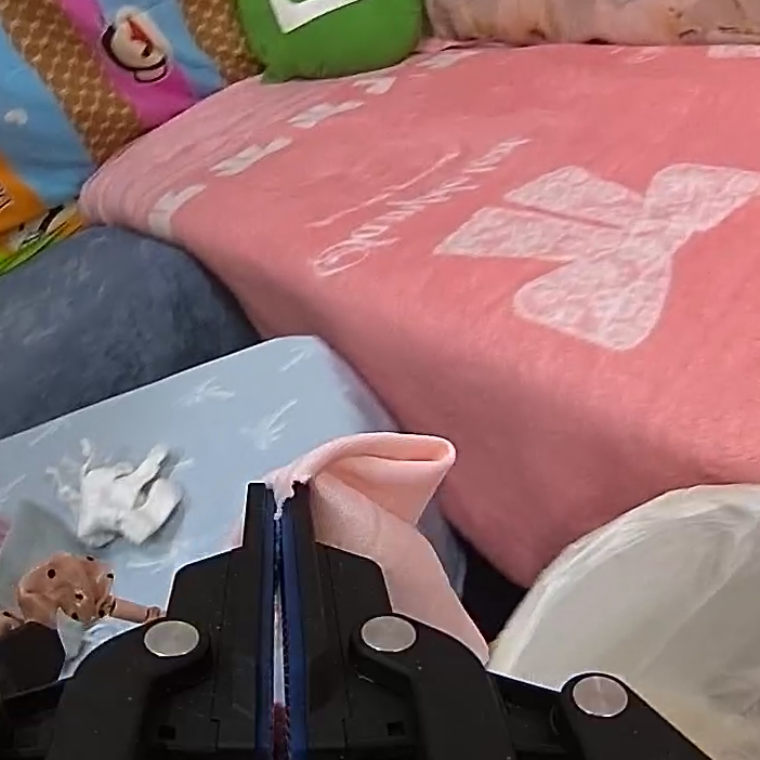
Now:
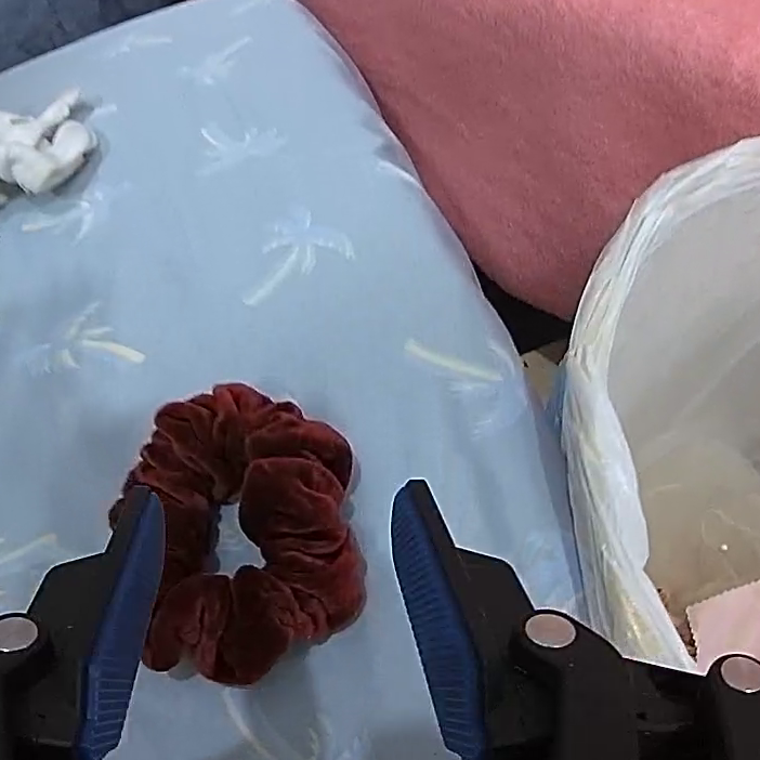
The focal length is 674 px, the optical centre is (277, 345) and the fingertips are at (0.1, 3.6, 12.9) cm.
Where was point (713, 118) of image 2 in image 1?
[636, 463]
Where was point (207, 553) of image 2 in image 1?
out of view
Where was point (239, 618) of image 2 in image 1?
out of view
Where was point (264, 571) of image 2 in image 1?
out of view
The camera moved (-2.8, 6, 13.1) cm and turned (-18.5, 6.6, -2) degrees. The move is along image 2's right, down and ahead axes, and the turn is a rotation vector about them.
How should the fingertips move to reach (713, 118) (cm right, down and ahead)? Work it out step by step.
Match in image 1: (636, 463)
Lens distortion: too large to triangulate
Estimated depth ≈ 24.4 cm
Right of the camera ≈ 19.7 cm
Down from the camera ≈ -10.2 cm
Offset = (right, down, depth) - fingertips = (19.7, -10.2, 24.4) - (0.1, 3.6, 12.9) = (19.6, -13.8, 11.5) cm
Would closing now pinch that exact spot? no
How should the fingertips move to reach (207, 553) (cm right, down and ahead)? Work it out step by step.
Match in image 1: out of view, so can't triangulate
Estimated depth ≈ 18.6 cm
Right of the camera ≈ -2.0 cm
Down from the camera ≈ 6.0 cm
Offset = (right, down, depth) - fingertips = (-2.0, 6.0, 18.6) - (0.1, 3.6, 12.9) = (-2.1, 2.4, 5.7) cm
Would closing now pinch that exact spot? no
